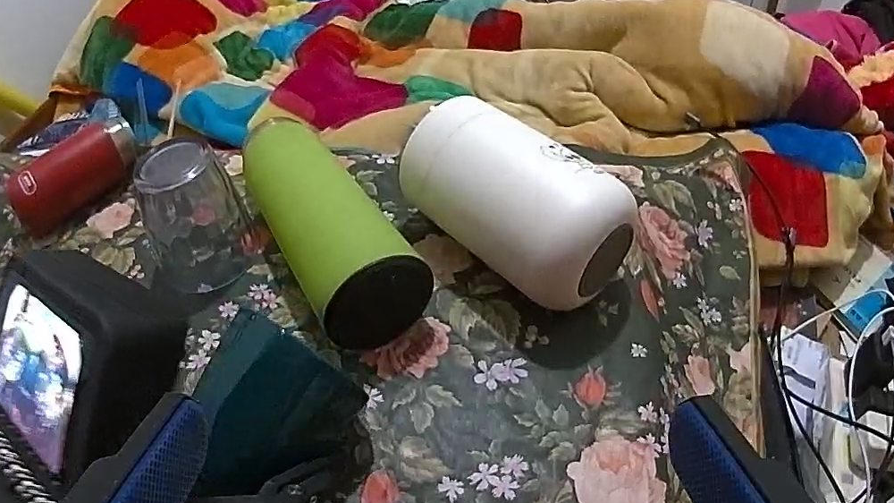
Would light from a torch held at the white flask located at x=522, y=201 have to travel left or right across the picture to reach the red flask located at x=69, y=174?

left

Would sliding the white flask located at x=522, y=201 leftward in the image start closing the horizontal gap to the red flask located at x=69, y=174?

yes

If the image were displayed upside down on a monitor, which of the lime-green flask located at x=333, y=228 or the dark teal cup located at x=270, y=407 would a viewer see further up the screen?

the dark teal cup

